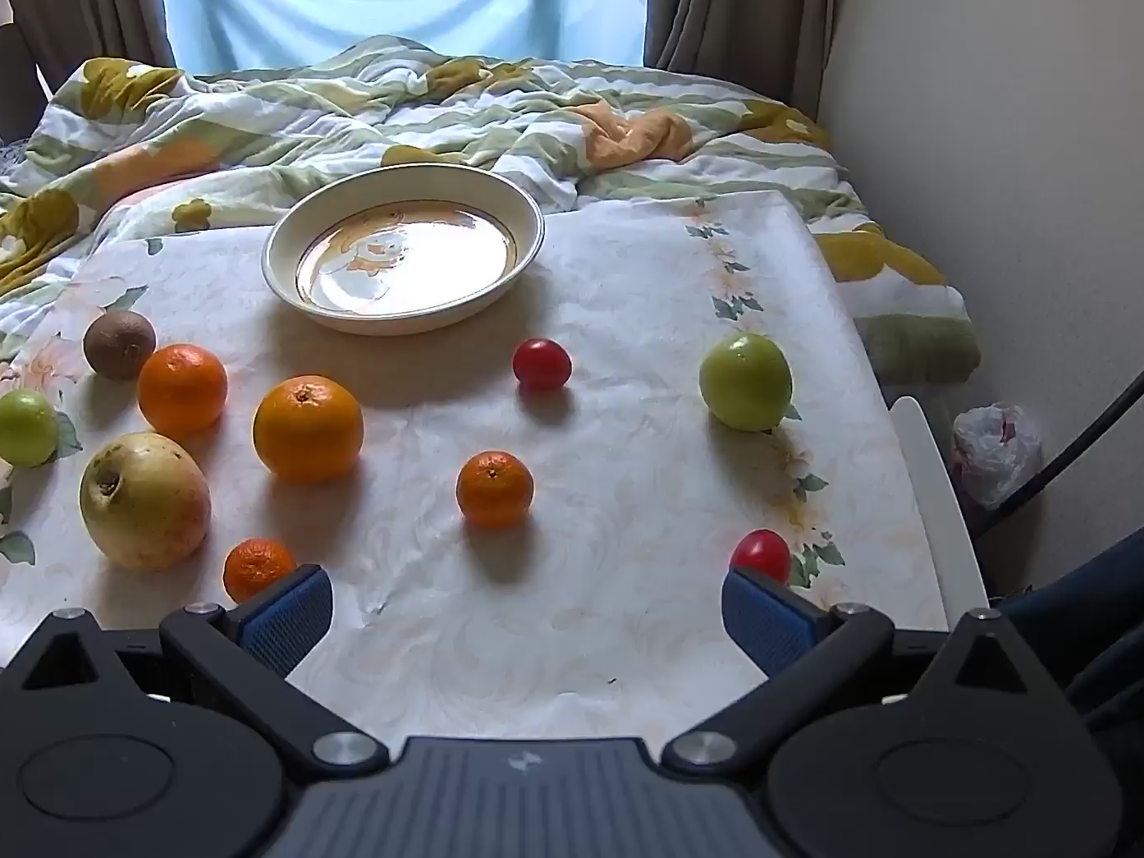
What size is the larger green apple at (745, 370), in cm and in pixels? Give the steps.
Actual size: about 5.2 cm
Edge pixels: (745, 334), (745, 430)
Apparent size = 430 - 334 = 96 px
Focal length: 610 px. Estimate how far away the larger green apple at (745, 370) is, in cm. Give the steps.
Depth = focal length * actual size / apparent size = 610 * 5.2 / 96 = 33.0 cm
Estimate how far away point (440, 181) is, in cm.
46.5
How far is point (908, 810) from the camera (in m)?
0.040
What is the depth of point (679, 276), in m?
0.424
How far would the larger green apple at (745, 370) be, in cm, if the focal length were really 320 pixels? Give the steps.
Depth = focal length * actual size / apparent size = 320 * 5.2 / 96 = 17.3 cm
